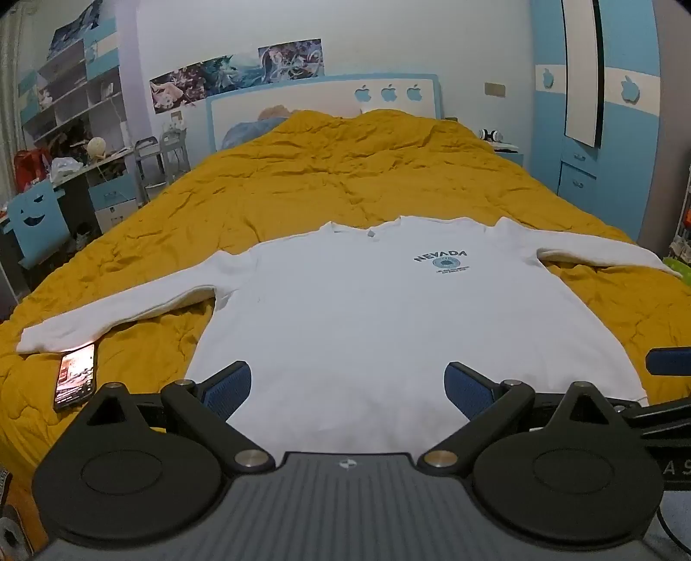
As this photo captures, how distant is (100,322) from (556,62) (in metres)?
2.53

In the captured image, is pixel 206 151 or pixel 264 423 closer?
pixel 264 423

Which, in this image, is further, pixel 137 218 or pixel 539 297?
pixel 137 218

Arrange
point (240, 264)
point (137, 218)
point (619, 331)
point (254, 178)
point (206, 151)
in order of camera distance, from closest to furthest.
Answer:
point (619, 331) < point (240, 264) < point (137, 218) < point (254, 178) < point (206, 151)

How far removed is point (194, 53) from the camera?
1607 mm

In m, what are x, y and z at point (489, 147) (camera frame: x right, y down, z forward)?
(0.718, -0.699, 1.387)

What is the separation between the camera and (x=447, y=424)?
246 mm

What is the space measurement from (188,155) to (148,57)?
89.2 cm

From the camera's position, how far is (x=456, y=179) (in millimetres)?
941

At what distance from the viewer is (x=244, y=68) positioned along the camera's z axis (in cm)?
171.5

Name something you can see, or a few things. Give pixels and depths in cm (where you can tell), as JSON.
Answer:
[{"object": "blue wardrobe", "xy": [605, 107]}, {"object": "blue chair", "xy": [36, 216]}, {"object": "white long-sleeved sweatshirt", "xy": [367, 310], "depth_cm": 41.2}, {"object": "lit phone", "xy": [75, 377], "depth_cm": 32.1}, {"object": "yellow bedspread", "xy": [346, 172]}]

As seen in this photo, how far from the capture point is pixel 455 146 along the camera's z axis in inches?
54.44

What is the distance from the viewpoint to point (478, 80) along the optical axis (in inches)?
68.43

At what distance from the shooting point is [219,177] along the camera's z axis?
1217 millimetres

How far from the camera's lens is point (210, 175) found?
1207 mm

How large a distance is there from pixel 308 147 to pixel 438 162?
66.6 cm

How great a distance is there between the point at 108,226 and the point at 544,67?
3.27 metres

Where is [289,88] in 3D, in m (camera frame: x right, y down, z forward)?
(-0.369, -1.298, 1.784)
